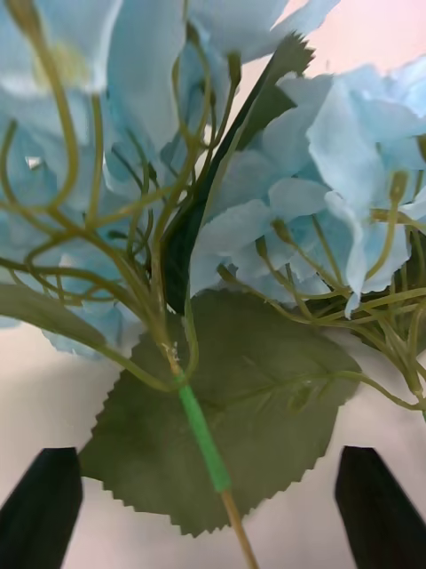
From where this photo was taken, how far away is the spot at [321, 261] in cm? Just the number. 11.0
Compared with the spot at [313, 397], is the spot at [373, 284] closer to the camera? Yes
Calculate the distance from the spot at [301, 548] to the spot at [313, 397]. Answer in cm. Just the number. 6.0
